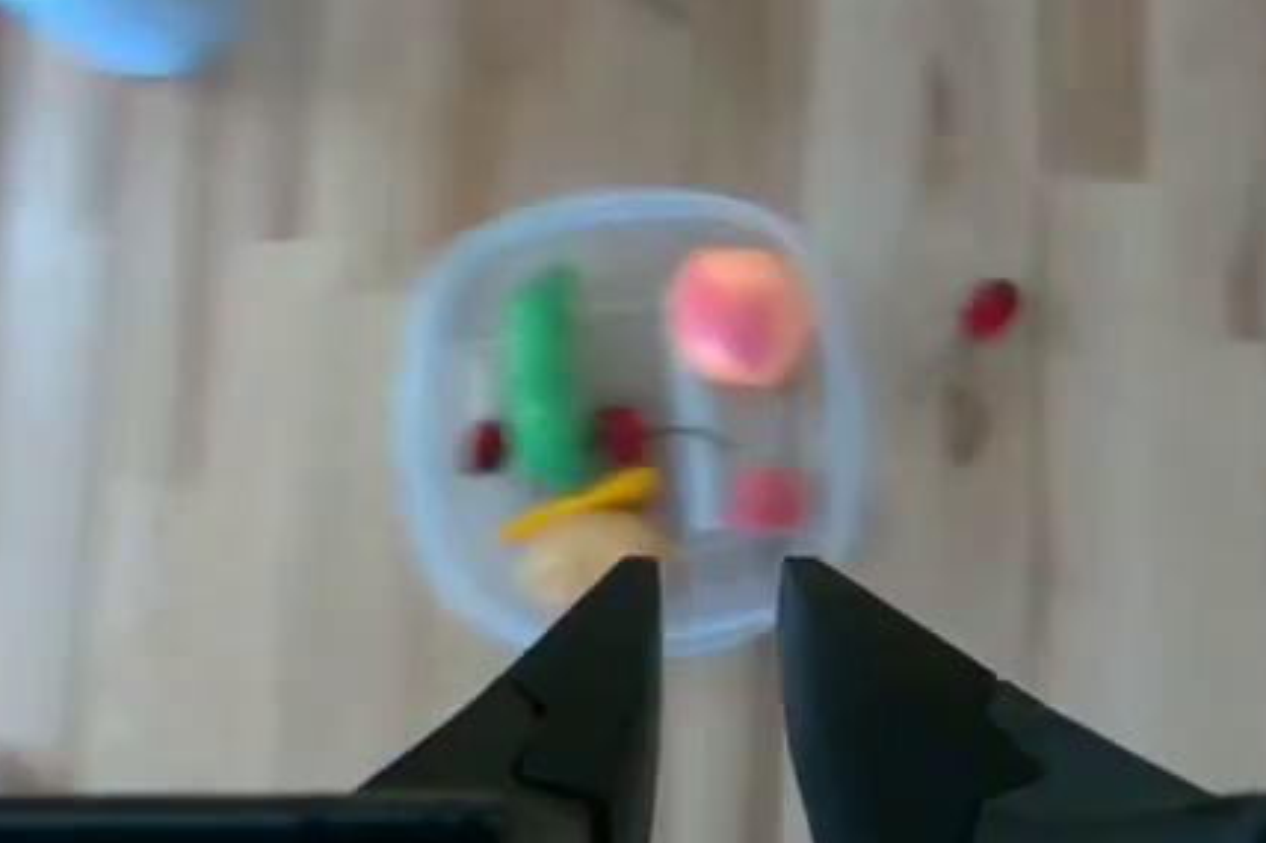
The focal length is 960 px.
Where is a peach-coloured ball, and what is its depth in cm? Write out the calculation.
Position in the image: (738, 294)
Edge pixels: (667, 317), (811, 317)
Apparent size = 811 − 667 = 144 px
Actual size ≈ 5.2 cm
Distance from the camera = focal length × actual size / apparent size = 960 × 5.2 / 144 = 34.7 cm
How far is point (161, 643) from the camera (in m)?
0.41
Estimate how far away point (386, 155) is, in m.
0.41
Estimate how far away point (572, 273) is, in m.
0.37
